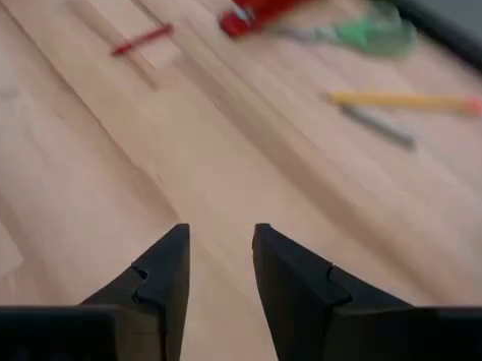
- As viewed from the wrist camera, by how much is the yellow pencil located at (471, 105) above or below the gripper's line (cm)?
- 0.5 cm up
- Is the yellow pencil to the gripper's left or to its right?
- right
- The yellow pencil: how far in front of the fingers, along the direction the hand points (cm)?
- about 28.2 cm
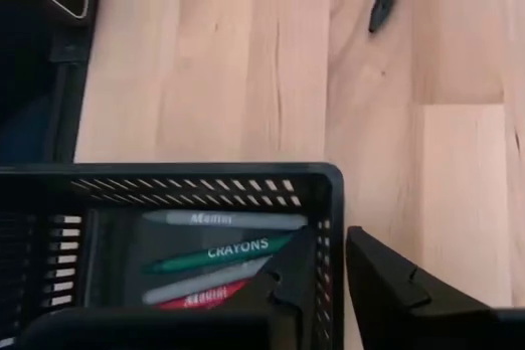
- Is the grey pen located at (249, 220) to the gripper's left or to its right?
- left
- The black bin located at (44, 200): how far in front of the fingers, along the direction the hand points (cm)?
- about 4.7 cm
